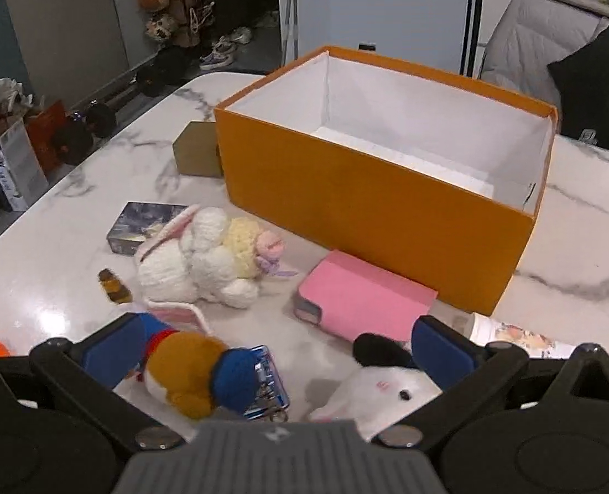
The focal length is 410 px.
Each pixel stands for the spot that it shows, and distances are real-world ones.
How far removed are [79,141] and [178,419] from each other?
196.0 centimetres

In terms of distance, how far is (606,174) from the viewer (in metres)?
0.465

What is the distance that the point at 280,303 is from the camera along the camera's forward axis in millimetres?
345

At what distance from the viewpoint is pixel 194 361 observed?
0.248m

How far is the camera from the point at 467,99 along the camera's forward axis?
418 mm

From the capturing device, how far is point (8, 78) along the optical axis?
1.555 metres

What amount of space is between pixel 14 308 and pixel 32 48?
2177mm

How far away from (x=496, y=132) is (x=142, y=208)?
396 mm

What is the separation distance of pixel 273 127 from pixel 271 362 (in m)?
0.188

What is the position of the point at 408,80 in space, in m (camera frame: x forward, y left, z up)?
(0.445, -0.124, 0.193)

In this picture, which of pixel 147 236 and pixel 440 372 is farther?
pixel 147 236

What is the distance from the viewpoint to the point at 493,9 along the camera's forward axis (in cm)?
149.7

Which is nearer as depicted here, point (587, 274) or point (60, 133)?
point (587, 274)

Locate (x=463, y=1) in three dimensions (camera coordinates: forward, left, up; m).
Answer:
(1.494, -0.722, 1.067)

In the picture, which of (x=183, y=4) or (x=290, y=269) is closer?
(x=290, y=269)

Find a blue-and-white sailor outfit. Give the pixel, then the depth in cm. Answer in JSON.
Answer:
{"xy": [190, 368], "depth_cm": 24.5}

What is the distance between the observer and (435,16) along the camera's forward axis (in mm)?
1591

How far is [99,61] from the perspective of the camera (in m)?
2.209
